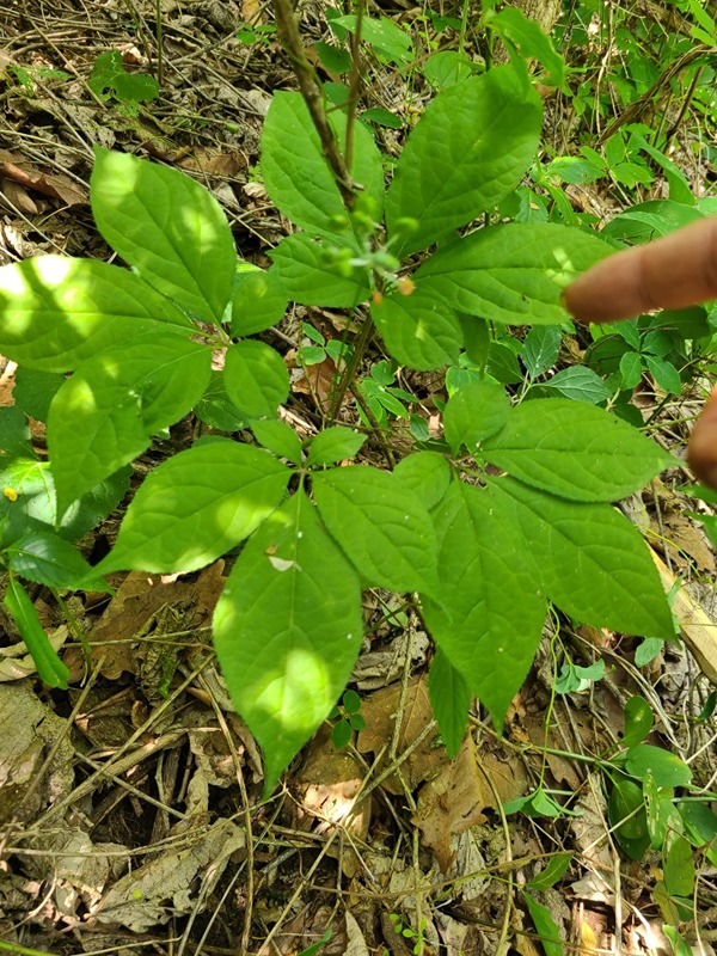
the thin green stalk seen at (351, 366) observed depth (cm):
31.9
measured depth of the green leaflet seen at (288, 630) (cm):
25.1
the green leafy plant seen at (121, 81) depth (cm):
53.8
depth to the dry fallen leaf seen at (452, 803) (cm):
41.1
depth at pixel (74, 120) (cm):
52.1
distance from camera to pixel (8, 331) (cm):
26.7
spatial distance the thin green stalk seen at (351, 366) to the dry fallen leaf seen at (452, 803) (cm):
22.8
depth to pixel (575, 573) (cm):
28.5
